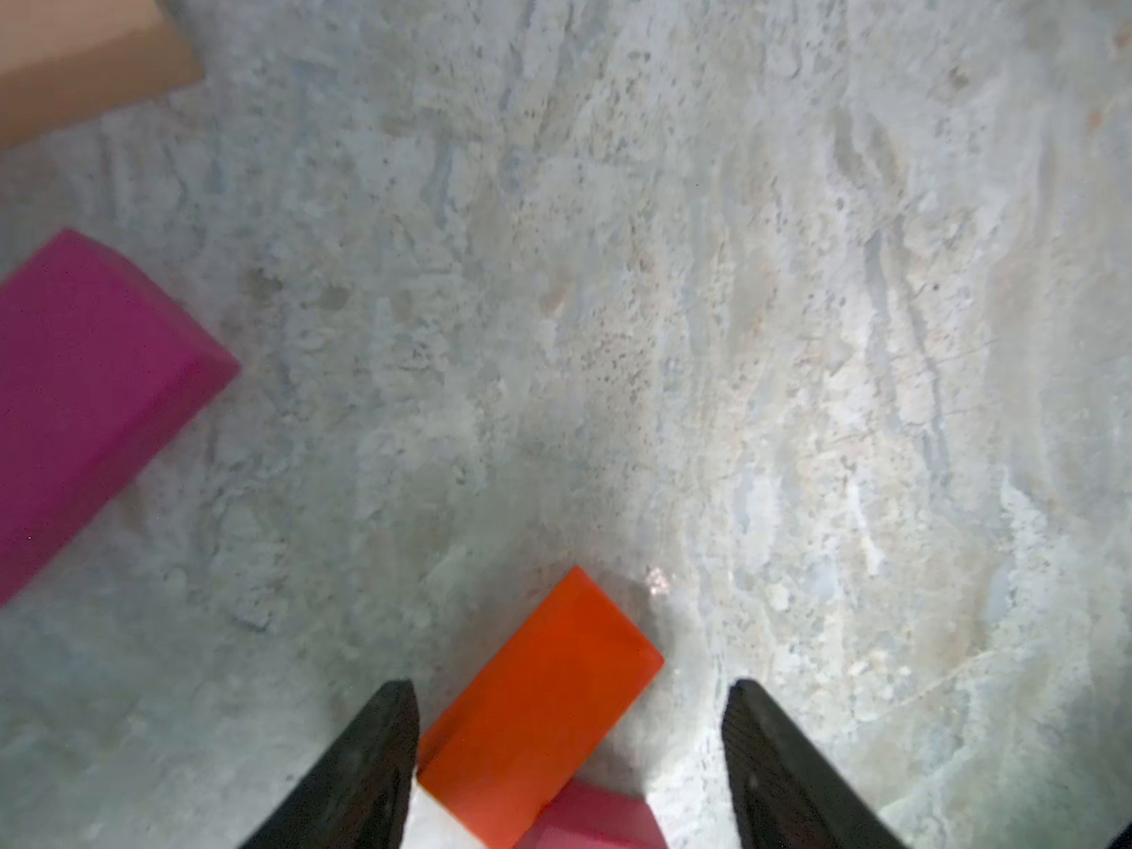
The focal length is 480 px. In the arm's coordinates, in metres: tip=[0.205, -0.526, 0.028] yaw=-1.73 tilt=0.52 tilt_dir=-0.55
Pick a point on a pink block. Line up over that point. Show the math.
Pink block: pixel (594, 817)
Spot straight below the gripper: (566, 702)
Gap right in the picture ≈ 0.007 m
Gap up in the picture ≈ -0.027 m
Picture right, in the arm's axes = (cos(yaw), sin(yaw)) = (cos(-1.73), sin(-1.73)) = (-0.159, -0.987)
Picture up, in the arm's axes = (-sin(yaw), cos(yaw)) = (0.987, -0.159)
Move = gap right · picture right + gap up · picture up = 0.007 · (-0.159, -0.987) + (-0.027) · (0.987, -0.159) = (-0.028, -0.003) m
Target = tip + move = (0.205, -0.526) + (-0.028, -0.003) = (0.177, -0.529) m
Length of the move = √((-0.028)² + (-0.003)²) = 0.028 m
Lined up before moving (within 0.02 m)? 0.028 ≥ 0.02, so no
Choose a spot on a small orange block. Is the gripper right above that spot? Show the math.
Small orange block: pixel (542, 706)
Spot straight below the gripper: (566, 702)
Gap right in the picture ≈ -0.005 m
Gap up in the picture ≈ 0.000 m
Picture right, in the arm's axes = (cos(yaw), sin(yaw)) = (cos(-1.73), sin(-1.73)) = (-0.159, -0.987)
Picture up, in the arm's axes = (-sin(yaw), cos(yaw)) = (0.987, -0.159)
Move = gap right · picture right + gap up · picture up = -0.005 · (-0.159, -0.987) + 0.000 · (0.987, -0.159) = (0.001, 0.005) m
Target = tip + move = (0.205, -0.526) + (0.001, 0.005) = (0.206, -0.521) m
Length of the move = √(0.001² + 0.005²) = 0.005 m
Lined up (within 0.02 m)? 0.005 < 0.02, so yes
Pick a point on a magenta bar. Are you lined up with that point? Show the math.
Magenta bar: pixel (35, 432)
Spot straight below the gripper: (566, 702)
Gap right in the picture ≈ -0.087 m
Gap up in the picture ≈ 0.051 m
Picture right, in the arm's axes = (cos(yaw), sin(yaw)) = (cos(-1.73), sin(-1.73)) = (-0.159, -0.987)
Picture up, in the arm's axes = (-sin(yaw), cos(yaw)) = (0.987, -0.159)
Move = gap right · picture right + gap up · picture up = -0.087 · (-0.159, -0.987) + 0.051 · (0.987, -0.159) = (0.064, 0.078) m
Target = tip + move = (0.205, -0.526) + (0.064, 0.078) = (0.269, -0.448) m
Length of the move = √(0.064² + 0.078²) = 0.101 m
Lined up (within 0.02 m)? 0.101 ≥ 0.02, so no
